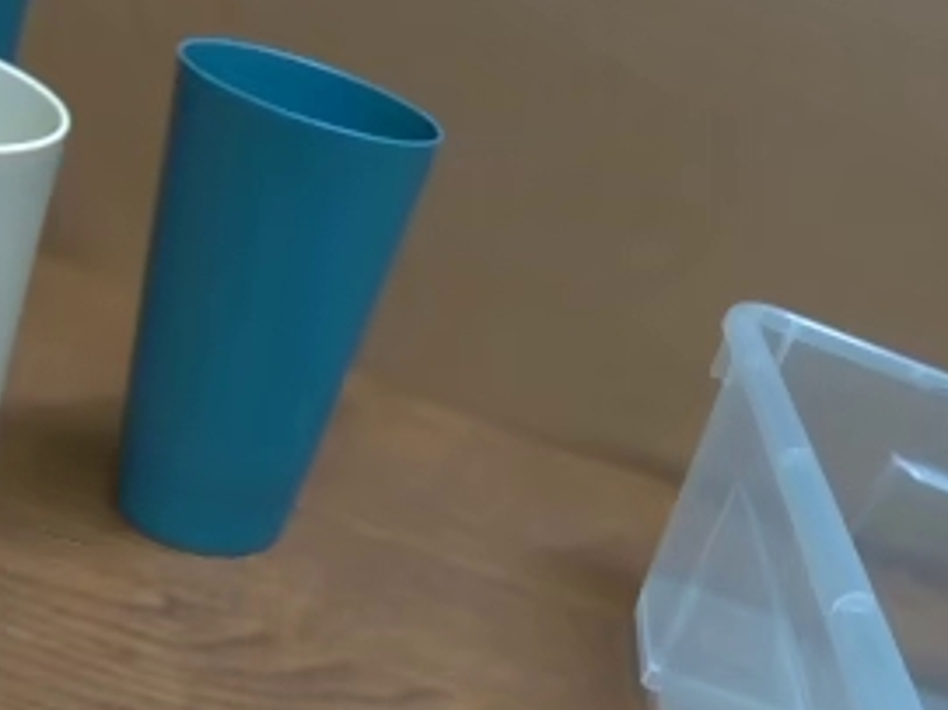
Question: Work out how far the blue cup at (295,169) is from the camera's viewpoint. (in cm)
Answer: 34.0 centimeters

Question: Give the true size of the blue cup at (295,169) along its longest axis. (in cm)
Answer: 18.0 centimeters

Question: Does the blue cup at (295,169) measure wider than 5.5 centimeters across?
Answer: yes

